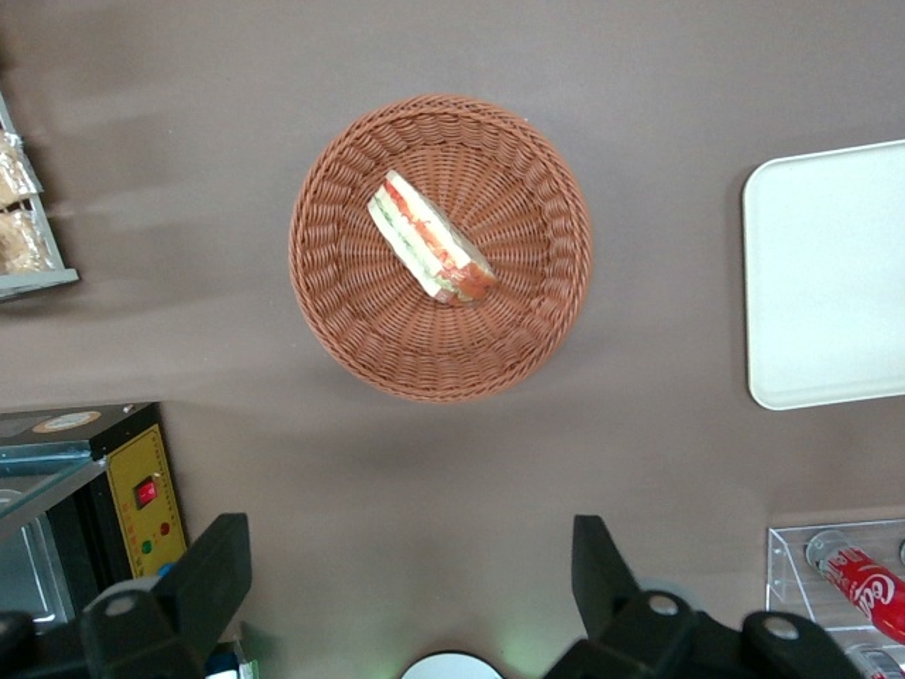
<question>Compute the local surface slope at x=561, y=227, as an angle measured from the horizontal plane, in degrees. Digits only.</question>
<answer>63</answer>
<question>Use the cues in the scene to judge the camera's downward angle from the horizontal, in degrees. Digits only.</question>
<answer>77</answer>
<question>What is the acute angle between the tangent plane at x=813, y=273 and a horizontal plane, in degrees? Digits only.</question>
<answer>0</answer>
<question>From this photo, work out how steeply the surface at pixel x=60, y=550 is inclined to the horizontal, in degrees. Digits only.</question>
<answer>2</answer>
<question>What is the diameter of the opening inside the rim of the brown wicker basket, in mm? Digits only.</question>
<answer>274</answer>
